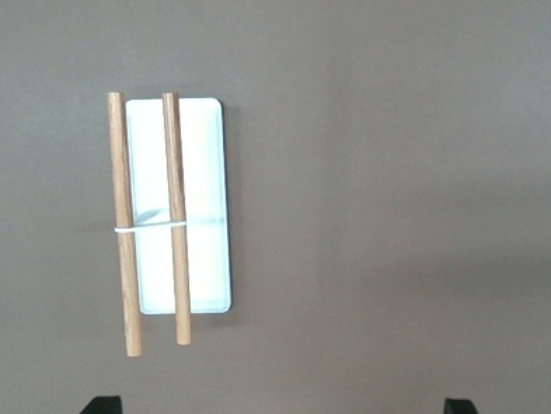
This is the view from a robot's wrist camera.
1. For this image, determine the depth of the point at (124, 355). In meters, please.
0.646
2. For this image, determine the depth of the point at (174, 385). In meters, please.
0.646
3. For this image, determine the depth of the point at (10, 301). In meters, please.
0.649
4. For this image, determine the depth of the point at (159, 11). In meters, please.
0.602
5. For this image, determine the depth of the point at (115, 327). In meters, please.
0.643
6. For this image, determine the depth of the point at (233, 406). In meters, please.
0.643
